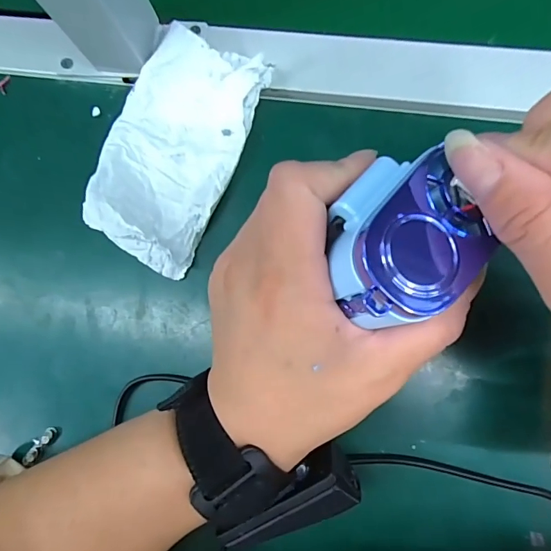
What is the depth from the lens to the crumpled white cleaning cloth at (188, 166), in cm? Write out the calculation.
Edge pixels: (260, 55), (158, 273)
Actual span parallel to the image plane ≈ 14.5 cm
Apparent span = √((260 − 158)² + (273 − 55)²) = 241 px
Focal length ≈ 430 px
Distance from the camera = focal length × actual span ÷ apparent span = 430 × 14.5 ÷ 241 = 25.9 cm
